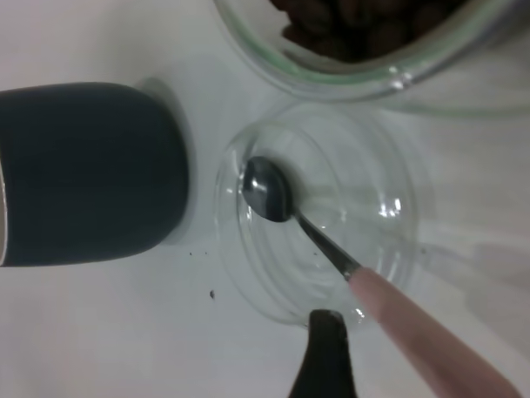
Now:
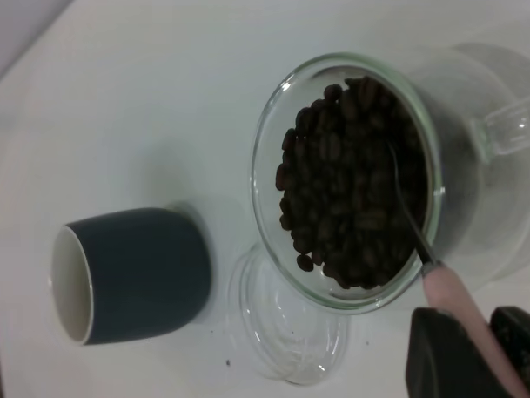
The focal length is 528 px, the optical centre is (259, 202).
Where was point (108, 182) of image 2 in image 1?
[65, 70]
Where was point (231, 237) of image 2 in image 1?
[214, 119]
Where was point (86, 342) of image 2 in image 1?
[4, 263]
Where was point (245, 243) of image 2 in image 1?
[235, 125]
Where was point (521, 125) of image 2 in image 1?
out of view
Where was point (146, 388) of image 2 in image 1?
[120, 330]
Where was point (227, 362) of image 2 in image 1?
[211, 294]
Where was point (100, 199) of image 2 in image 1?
hidden
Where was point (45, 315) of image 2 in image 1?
hidden
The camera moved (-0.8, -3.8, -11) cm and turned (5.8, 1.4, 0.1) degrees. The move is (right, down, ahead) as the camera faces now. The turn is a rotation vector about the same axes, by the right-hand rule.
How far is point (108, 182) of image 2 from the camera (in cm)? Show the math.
Same point in image 1: (65, 70)
Lens distortion: small
With the camera's turn undone = (65, 70) rotated by (-5.8, -1.4, -0.1) degrees = (54, 125)
Shift in y = 125 − 182 = -57 px
Pixels from centre = 125 − 202 = -77 px
Depth = (focal length × move down − pixels from centre × move ahead) ÷ shift = (528 × (-3.8) − (-77) × (-11)) ÷ (-57) = (-2006.4 − 847) ÷ (-57) = -2853.4 ÷ (-57) = 50.1 cm
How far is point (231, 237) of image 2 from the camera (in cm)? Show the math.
Same point in image 1: (214, 119)
Lens distortion: small
With the camera's turn undone = (214, 119) rotated by (-5.8, -1.4, -0.1) degrees = (201, 173)
Shift in y = 173 − 237 = -64 px
Pixels from centre = 173 − 202 = -29 px
Depth = (focal length × move down − pixels from centre × move ahead) ÷ shift = (528 × (-3.8) − (-29) × (-11)) ÷ (-64) = (-2006.4 − 319) ÷ (-64) = -2325.4 ÷ (-64) = 36.3 cm
